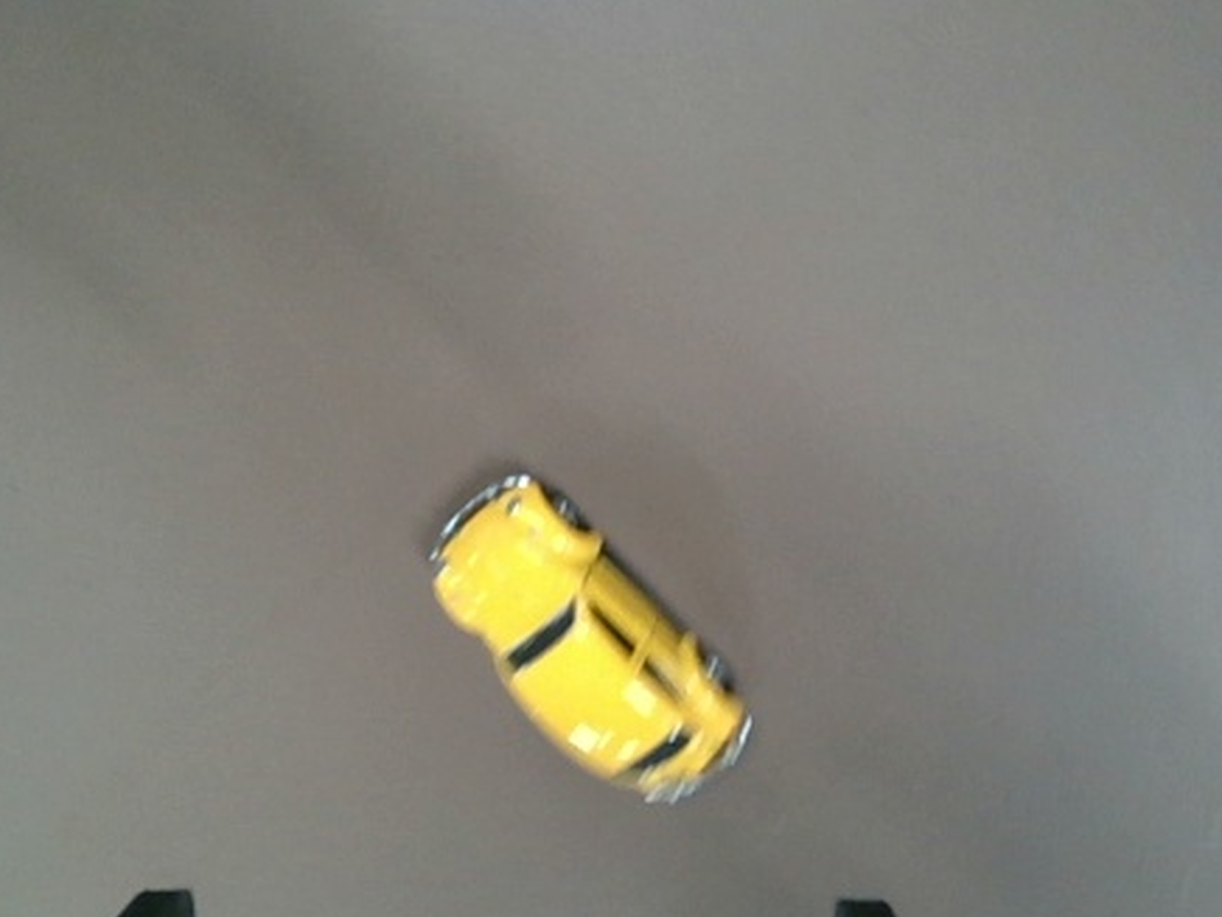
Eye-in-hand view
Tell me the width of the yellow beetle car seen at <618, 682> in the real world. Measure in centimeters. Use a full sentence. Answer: The physical width of the yellow beetle car seen at <618, 682> comes out to 4.9 cm.
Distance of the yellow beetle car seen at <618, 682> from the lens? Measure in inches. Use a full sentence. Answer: The camera sees the yellow beetle car seen at <618, 682> at a depth of 12.1 in.
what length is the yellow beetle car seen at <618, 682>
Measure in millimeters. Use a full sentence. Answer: The object referred to as the yellow beetle car seen at <618, 682> is roughly 114 mm long.
